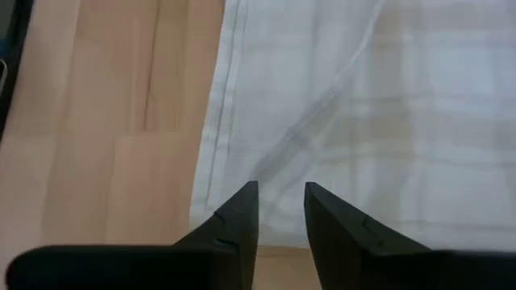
Is the target, the cloth at x=363, y=101, left or right of where the fingers are? Return JSON.
=> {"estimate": "right"}
Depth estimate for the cloth at x=363, y=101, please. (Unit: centimetres) A rough figure will do. Return JSON.
=> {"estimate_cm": 16}
In the hand cam, gripper up or down to aim squarely at the cloth at x=363, y=101? Return JSON.
=> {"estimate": "up"}
